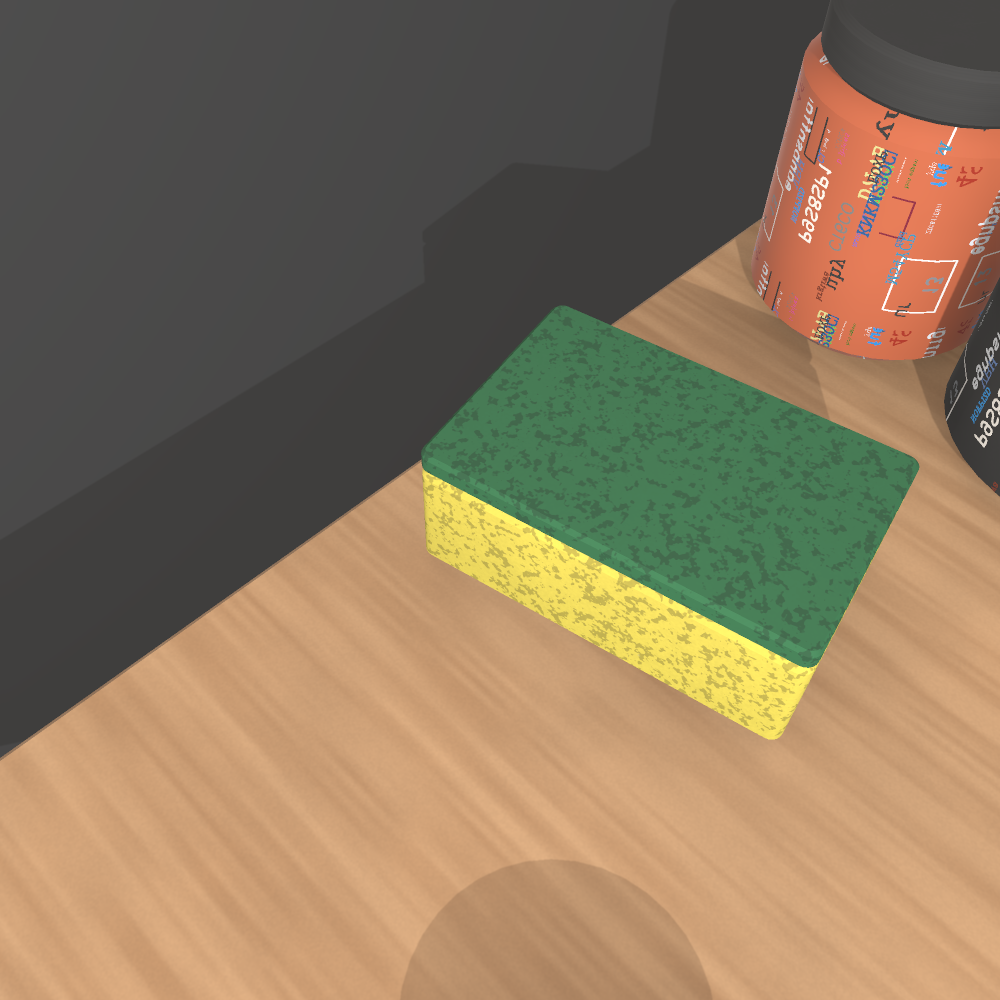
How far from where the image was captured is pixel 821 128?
281 mm

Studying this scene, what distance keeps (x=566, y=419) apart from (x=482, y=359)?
28.6 centimetres

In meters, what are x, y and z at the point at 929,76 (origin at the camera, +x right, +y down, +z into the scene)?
(0.103, -0.101, 0.254)

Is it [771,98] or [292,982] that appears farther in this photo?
[771,98]

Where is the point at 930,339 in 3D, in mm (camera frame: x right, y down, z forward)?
(126, -47, 311)

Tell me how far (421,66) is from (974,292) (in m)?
0.209

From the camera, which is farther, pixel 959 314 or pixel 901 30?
pixel 959 314

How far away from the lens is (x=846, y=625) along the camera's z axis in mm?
264

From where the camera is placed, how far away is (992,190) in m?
0.270

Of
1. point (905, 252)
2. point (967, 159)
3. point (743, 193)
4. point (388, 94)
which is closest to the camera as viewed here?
point (967, 159)

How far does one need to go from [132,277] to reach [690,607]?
0.223 meters

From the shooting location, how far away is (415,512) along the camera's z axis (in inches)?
11.16

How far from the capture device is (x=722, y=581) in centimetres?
22.3

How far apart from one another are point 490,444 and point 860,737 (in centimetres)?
10.9

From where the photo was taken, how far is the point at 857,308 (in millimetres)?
305

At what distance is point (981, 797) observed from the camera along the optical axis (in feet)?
0.776

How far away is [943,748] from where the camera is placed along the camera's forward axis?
244 mm

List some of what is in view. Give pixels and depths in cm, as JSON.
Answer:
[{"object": "sponge", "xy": [662, 512], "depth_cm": 23.5}]
